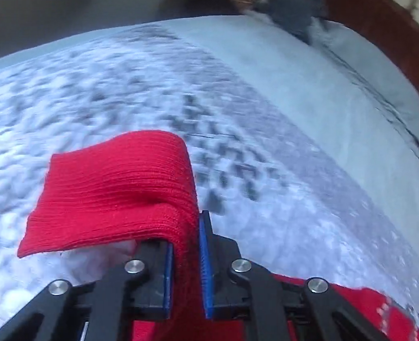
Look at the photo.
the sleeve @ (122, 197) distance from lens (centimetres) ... 11
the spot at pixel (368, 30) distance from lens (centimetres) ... 109
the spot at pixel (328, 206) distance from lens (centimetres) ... 38
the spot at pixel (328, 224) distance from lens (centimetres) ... 35
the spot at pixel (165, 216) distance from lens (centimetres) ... 10
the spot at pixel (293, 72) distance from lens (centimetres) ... 66
